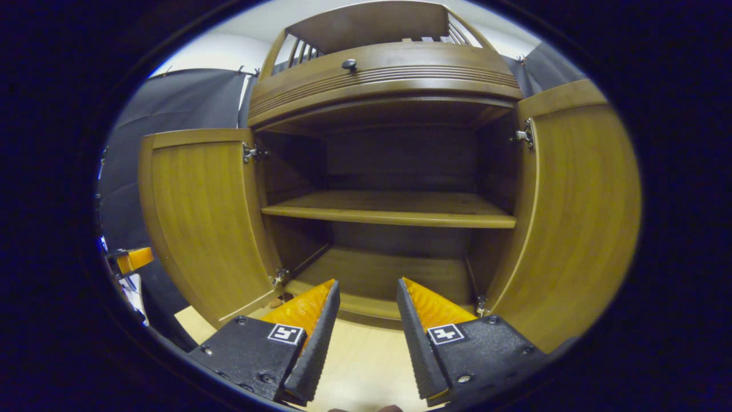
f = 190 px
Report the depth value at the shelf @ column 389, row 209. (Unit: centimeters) 34.4cm
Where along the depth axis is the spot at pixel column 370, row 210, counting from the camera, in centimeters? 34.0cm
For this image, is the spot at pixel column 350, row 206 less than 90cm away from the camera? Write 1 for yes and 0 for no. 1
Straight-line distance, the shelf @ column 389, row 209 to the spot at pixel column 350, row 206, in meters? 0.080m
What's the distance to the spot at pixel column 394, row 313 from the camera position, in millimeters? 383mm
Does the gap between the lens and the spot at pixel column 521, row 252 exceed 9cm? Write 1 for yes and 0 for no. 1
